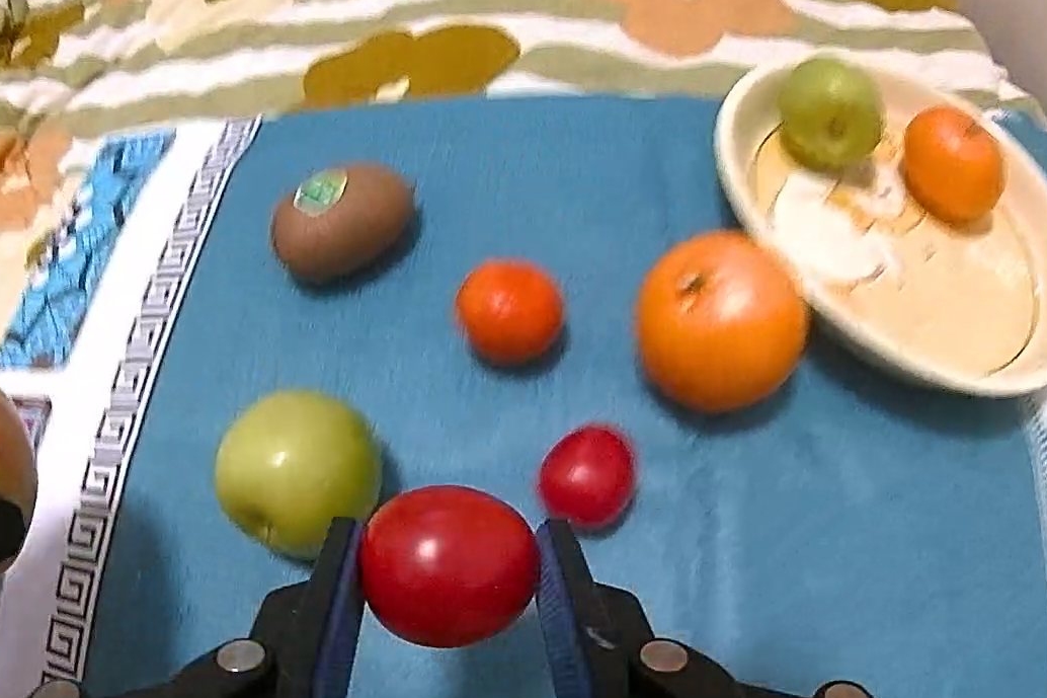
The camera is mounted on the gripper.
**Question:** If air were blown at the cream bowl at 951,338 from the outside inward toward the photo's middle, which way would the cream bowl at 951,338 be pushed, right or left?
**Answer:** Left

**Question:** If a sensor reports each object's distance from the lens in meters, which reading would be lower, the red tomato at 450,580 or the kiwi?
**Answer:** The red tomato

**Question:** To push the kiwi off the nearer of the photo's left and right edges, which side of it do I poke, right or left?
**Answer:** Right

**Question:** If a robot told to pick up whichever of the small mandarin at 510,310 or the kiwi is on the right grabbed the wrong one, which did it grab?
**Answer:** The kiwi

